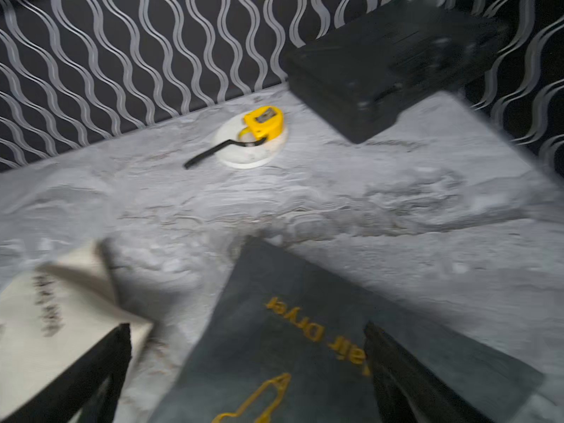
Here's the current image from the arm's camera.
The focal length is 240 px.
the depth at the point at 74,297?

Approximately 22.9 cm.

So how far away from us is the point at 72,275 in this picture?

Looks like 26.4 cm.

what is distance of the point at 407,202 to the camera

About 29.6 cm from the camera.

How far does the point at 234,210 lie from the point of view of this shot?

About 32.0 cm.

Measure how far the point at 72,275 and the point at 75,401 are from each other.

Best guess: 29.4 cm.

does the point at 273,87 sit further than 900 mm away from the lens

Nope.

